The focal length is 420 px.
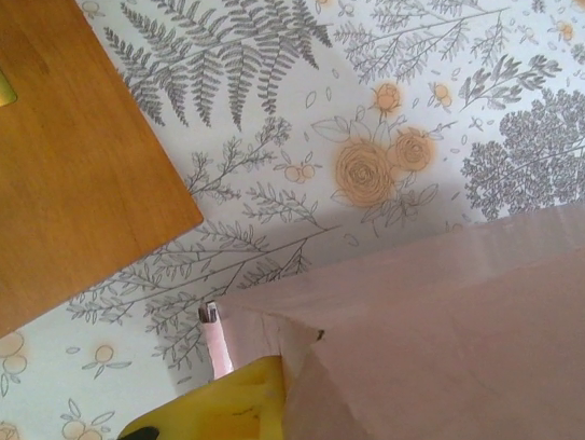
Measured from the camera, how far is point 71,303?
0.206m

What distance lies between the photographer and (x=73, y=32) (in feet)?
0.677

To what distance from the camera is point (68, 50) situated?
20.4 cm

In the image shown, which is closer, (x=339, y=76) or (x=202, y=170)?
(x=202, y=170)

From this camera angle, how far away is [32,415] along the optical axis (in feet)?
0.636

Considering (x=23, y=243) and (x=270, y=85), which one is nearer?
(x=23, y=243)

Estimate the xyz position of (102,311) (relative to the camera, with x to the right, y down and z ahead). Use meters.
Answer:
(-0.096, 0.046, 0.210)

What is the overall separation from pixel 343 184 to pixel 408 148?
57 mm

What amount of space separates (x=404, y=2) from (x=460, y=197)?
14.4 centimetres

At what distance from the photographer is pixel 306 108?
0.262 metres

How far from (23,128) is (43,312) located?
86 millimetres

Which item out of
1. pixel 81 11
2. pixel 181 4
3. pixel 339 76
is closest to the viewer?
pixel 81 11

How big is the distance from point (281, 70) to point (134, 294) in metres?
0.158

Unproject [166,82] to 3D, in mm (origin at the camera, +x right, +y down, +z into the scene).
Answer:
(-71, -78, 236)

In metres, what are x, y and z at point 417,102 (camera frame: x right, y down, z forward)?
(0.086, -0.080, 0.290)

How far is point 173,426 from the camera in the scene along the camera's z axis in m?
0.065

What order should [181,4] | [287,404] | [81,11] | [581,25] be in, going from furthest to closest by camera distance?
1. [581,25]
2. [181,4]
3. [81,11]
4. [287,404]

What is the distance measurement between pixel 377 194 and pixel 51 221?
0.608ft

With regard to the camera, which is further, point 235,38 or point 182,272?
point 235,38

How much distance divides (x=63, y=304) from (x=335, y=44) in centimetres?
22.3

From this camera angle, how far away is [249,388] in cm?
7.5

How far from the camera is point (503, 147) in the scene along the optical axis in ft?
1.020

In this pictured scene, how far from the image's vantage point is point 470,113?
0.305 m
